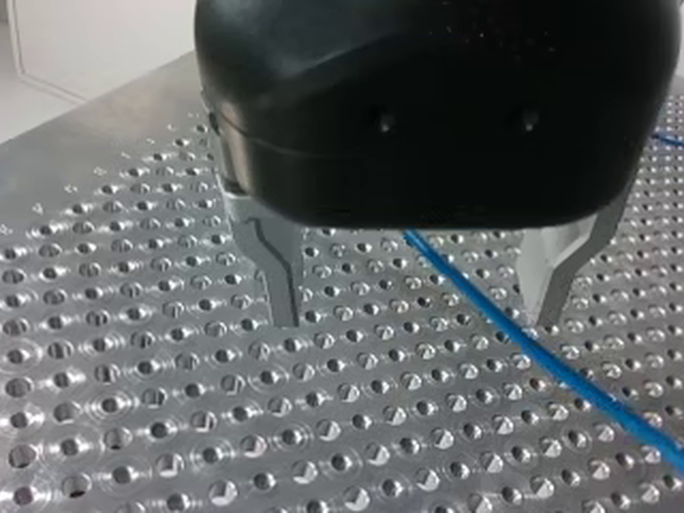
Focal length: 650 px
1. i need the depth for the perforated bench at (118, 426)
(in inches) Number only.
8.8
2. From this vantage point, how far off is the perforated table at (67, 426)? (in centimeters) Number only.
22.0
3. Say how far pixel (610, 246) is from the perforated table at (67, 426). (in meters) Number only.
0.302
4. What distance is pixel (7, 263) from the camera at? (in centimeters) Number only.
27.1
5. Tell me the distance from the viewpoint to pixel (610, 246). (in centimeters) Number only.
37.8
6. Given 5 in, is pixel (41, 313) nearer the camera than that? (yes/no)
no
